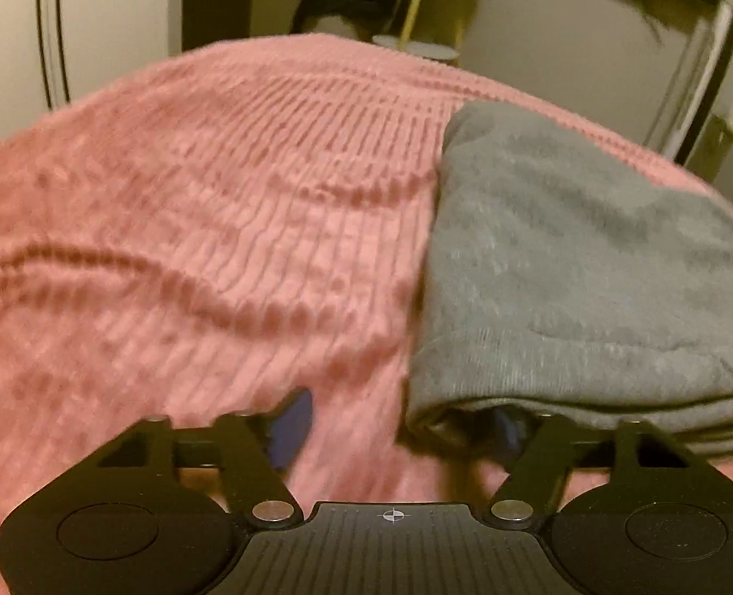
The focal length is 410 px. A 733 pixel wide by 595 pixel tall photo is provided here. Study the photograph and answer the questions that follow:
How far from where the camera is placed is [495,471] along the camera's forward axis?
155mm

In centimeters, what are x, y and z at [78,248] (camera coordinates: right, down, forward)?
(-17.8, -3.0, 20.3)

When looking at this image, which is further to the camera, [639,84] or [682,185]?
[639,84]

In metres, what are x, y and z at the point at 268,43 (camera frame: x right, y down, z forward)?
(-0.152, -0.379, 0.511)

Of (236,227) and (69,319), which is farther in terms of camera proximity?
(236,227)

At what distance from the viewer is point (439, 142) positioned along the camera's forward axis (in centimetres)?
34.0

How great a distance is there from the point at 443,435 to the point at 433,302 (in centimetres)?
5.3

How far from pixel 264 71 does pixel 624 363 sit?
473mm

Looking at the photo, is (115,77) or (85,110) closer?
(85,110)

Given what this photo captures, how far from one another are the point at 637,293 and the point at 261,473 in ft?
0.624

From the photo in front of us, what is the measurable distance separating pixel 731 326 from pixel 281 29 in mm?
2468

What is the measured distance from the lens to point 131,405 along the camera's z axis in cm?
15.3

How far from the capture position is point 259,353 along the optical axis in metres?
0.180

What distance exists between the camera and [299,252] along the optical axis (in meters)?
0.228

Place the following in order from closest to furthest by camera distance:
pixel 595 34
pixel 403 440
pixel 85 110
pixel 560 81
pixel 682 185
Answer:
pixel 403 440 → pixel 85 110 → pixel 682 185 → pixel 595 34 → pixel 560 81

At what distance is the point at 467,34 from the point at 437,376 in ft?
6.215

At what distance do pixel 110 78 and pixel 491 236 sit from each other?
4.314 feet

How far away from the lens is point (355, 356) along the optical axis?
0.180 meters

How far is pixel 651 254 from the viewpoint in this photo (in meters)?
0.203

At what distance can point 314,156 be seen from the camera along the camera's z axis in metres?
0.305

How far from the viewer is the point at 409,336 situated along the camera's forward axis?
192 mm

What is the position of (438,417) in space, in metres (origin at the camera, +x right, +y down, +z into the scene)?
(0.026, 0.043, 0.141)

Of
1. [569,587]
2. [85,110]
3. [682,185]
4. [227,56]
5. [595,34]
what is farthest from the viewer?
[595,34]
